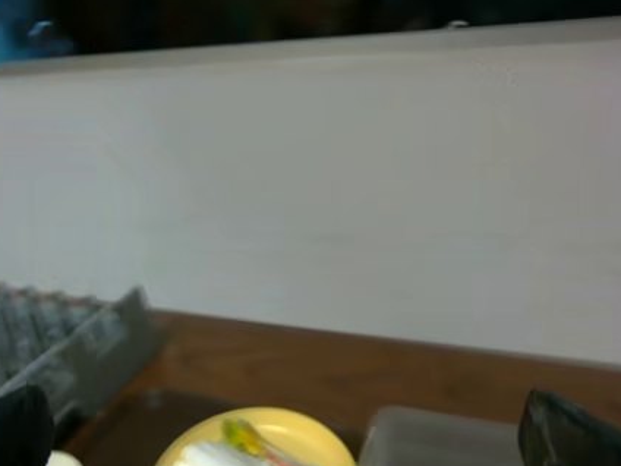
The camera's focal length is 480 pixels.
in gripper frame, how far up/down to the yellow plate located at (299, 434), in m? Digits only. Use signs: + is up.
-0.292
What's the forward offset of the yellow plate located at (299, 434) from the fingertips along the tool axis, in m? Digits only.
0.288
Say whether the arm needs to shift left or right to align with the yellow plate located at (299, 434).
right
